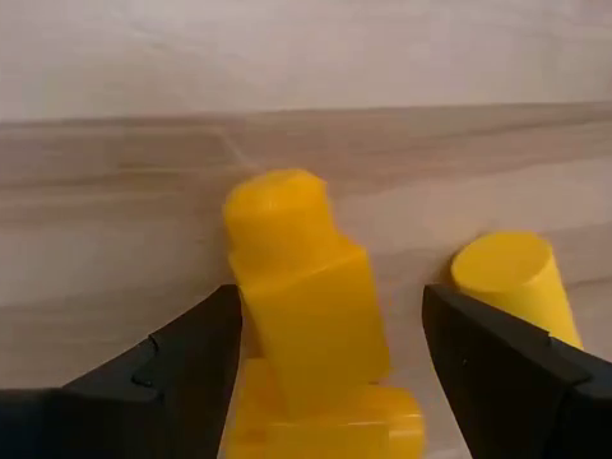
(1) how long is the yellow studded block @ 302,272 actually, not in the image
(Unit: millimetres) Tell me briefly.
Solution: Looks like 61 mm.
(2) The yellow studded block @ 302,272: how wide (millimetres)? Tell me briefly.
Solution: Looks like 31 mm.
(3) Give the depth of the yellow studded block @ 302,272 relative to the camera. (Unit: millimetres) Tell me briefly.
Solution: Close to 97 mm.
